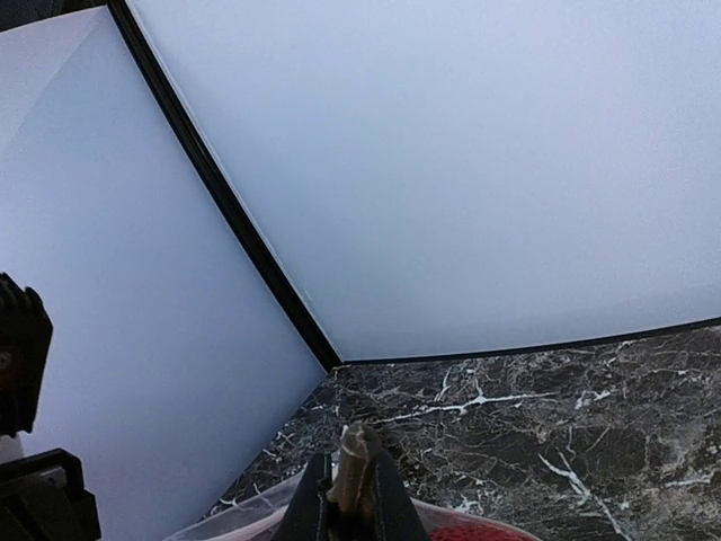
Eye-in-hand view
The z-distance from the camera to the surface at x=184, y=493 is 530 mm.
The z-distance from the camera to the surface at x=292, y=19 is 458 mm.
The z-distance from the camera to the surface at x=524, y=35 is 326 mm.
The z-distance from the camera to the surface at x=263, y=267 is 743 mm.
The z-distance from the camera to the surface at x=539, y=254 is 448 mm.
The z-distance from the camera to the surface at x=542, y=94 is 351 mm.
